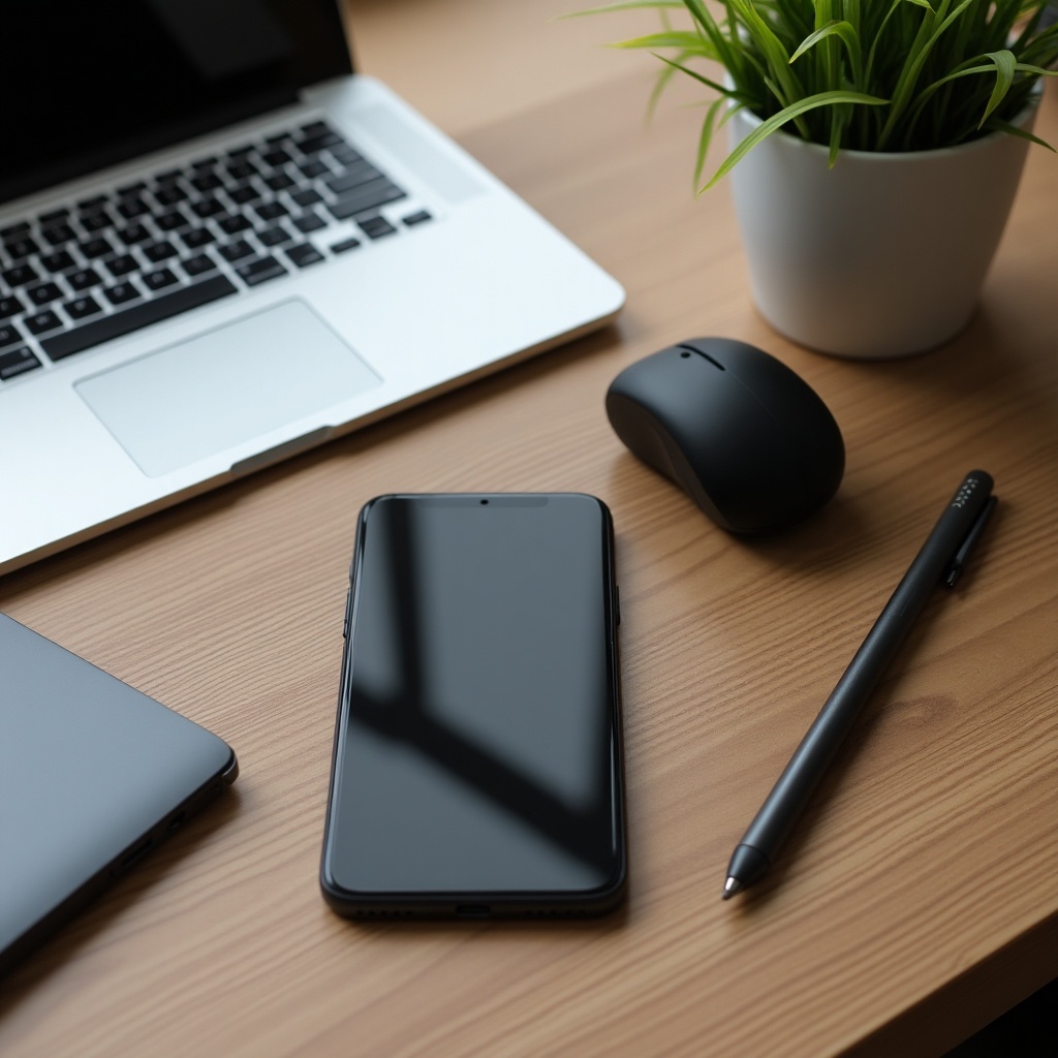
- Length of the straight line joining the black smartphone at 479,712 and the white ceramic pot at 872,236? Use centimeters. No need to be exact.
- ~21 centimeters
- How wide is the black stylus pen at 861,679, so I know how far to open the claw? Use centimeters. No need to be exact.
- ~1 centimeter
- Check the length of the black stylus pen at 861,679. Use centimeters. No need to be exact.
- ~15 centimeters
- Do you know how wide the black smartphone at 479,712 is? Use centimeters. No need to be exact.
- ~8 centimeters
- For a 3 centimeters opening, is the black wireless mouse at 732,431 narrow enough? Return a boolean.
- False
